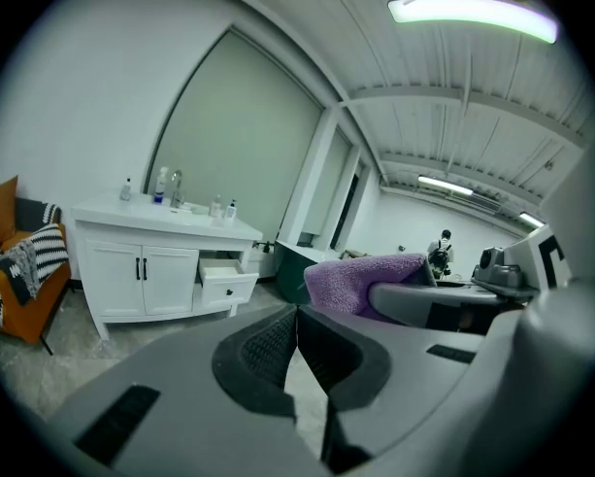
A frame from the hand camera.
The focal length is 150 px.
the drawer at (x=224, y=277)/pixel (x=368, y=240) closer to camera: drawer at (x=224, y=277)
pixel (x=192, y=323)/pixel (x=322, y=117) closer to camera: pixel (x=192, y=323)
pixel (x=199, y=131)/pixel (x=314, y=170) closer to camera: pixel (x=199, y=131)
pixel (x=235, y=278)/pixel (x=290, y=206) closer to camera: pixel (x=235, y=278)
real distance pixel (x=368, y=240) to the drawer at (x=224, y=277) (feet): 15
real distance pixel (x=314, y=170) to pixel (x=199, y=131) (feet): 5
